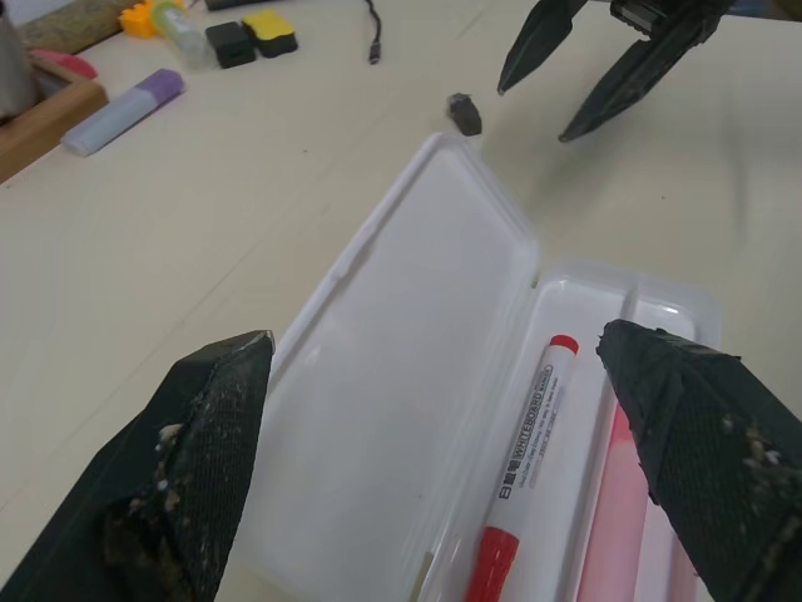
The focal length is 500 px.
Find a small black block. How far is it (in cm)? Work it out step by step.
Pixel: (232, 47)
Endpoints: (215, 51), (248, 36)
Span in the image = √((248 − 215)² + (51 − 36)²) = 36 px
Actual span ≈ 3.5 cm
Depth = focal length × actual span / span in the image = 500 × 3.5 / 36 = 48.6 cm
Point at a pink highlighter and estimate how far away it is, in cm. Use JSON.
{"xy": [617, 532], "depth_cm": 19.3}
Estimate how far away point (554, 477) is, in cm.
20.8
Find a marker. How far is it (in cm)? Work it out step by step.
Pixel: (505, 526)
Endpoints: (506, 465), (537, 475)
Span in the image = √((537 − 506)² + (475 − 465)²) = 33 px
Actual span ≈ 1.3 cm
Depth = focal length × actual span / span in the image = 500 × 1.3 / 33 = 19.7 cm
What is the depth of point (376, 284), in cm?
19.2
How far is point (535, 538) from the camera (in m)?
0.193
